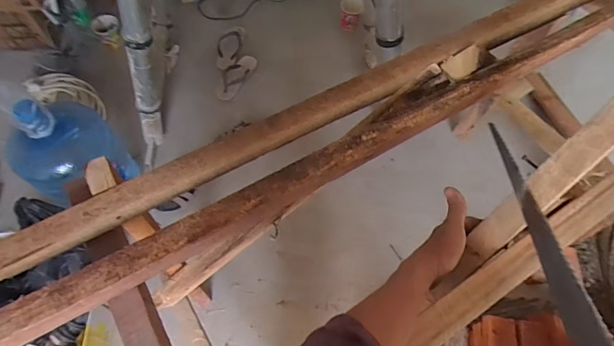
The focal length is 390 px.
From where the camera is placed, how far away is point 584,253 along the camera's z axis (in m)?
1.256

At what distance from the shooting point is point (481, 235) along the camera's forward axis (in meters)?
0.485

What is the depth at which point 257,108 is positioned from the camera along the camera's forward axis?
154.5cm

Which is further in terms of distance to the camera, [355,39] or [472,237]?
[355,39]

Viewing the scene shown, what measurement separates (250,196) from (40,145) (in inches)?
37.24

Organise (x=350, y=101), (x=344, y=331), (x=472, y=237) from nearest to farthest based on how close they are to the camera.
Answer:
(x=344, y=331)
(x=472, y=237)
(x=350, y=101)

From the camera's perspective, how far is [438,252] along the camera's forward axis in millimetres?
462

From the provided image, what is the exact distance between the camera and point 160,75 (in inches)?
59.71

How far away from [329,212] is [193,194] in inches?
19.04

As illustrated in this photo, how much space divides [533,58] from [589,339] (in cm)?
46.2

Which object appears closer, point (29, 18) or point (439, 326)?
point (439, 326)

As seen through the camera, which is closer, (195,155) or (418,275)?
(418,275)

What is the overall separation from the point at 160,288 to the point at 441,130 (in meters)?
1.118

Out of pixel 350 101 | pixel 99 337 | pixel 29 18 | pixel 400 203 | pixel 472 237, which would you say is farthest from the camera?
pixel 29 18

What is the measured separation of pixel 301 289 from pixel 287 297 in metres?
0.052

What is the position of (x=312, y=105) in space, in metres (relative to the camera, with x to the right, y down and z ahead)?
(0.008, -0.097, 0.563)

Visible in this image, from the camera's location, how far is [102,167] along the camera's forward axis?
520 millimetres

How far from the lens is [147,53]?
111.6 cm

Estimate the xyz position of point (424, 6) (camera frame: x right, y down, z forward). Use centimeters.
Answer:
(31.1, -44.1, 103.0)

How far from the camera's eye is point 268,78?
1.673 meters

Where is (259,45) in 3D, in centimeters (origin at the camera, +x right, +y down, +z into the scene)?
(-21.7, -58.0, 177.1)

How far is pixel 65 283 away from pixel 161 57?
133.6 centimetres

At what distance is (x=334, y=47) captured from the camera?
1958 mm
